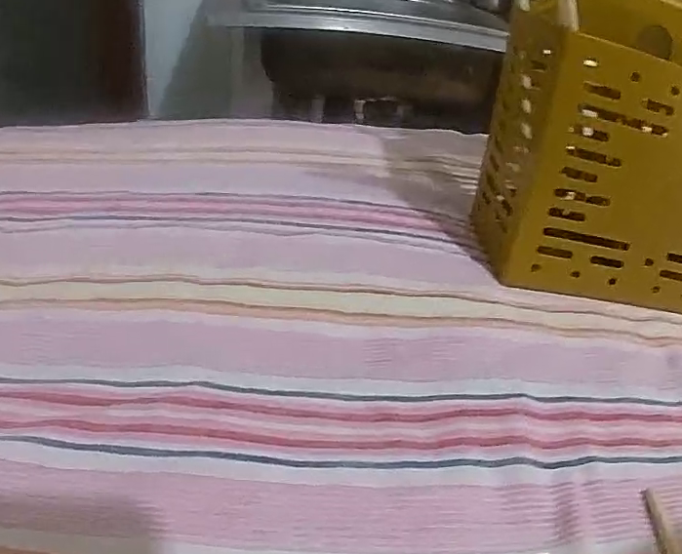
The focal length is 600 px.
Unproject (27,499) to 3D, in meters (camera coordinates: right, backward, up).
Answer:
(-0.094, -0.154, -0.064)

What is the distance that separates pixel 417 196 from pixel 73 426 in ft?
0.772

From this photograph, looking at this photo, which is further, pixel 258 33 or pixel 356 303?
pixel 258 33

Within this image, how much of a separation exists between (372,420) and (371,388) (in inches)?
0.60

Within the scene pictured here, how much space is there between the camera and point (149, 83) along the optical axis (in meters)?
1.460

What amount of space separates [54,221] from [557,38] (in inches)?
9.98

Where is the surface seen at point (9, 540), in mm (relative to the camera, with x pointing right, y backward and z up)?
(-95, -141, -73)

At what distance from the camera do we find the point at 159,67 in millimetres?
1442

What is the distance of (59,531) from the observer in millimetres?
148

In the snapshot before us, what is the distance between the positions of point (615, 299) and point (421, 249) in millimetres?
107

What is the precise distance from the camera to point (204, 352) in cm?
21.8

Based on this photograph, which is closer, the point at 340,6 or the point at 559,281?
the point at 559,281

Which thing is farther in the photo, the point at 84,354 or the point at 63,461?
the point at 84,354

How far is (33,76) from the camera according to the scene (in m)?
1.398

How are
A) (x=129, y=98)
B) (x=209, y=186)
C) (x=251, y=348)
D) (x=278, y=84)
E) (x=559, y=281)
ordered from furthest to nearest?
(x=129, y=98)
(x=278, y=84)
(x=209, y=186)
(x=559, y=281)
(x=251, y=348)

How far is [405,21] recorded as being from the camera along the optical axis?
95.0 cm

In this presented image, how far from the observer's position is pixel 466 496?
0.592 feet

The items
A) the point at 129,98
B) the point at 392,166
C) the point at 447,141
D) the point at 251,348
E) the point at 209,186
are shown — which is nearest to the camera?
the point at 251,348

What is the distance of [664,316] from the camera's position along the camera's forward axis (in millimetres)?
293

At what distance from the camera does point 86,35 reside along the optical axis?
136.5 cm

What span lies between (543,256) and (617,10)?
15.0 cm

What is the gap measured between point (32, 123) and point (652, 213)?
159.5cm

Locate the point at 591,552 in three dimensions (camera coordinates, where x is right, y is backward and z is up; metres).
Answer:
(0.083, -0.167, -0.083)
